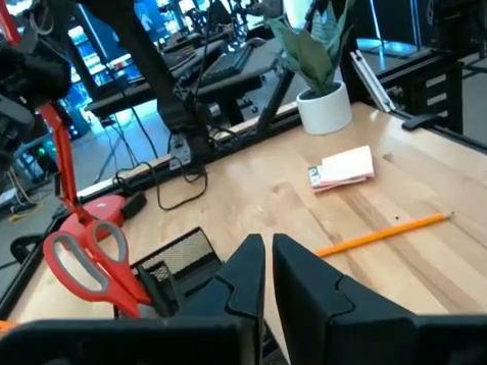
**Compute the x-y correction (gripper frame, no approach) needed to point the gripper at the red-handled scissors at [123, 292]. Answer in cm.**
The gripper should go 12.5cm to the left and 16.4cm down.

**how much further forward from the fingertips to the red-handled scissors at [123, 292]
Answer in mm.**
188mm or so.

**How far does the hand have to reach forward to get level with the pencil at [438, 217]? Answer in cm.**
I'd say 22.7cm.

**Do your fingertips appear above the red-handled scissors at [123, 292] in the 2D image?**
Yes.

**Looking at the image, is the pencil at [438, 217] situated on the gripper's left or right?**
Should be right.

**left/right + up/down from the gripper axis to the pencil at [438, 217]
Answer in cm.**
The alignment correction needed for the pencil at [438, 217] in the gripper frame is 21.1cm to the right and 9.7cm down.

